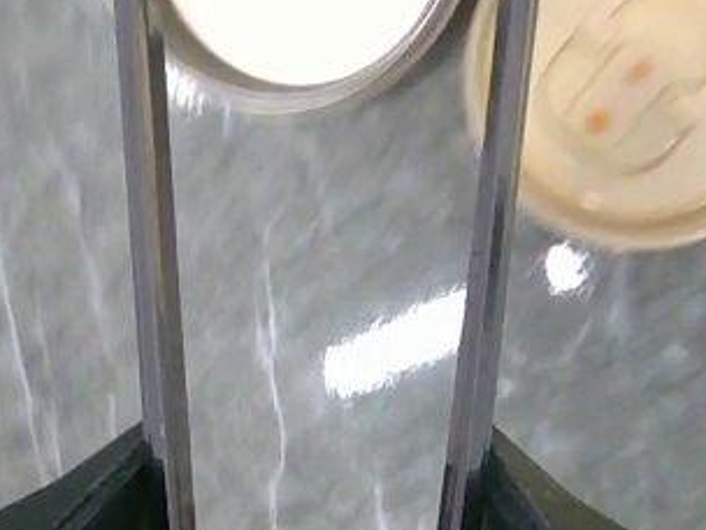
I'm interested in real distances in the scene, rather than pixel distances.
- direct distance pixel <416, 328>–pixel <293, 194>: 7 centimetres
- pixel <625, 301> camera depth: 33 centimetres
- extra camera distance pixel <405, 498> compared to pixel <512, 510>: 26 centimetres
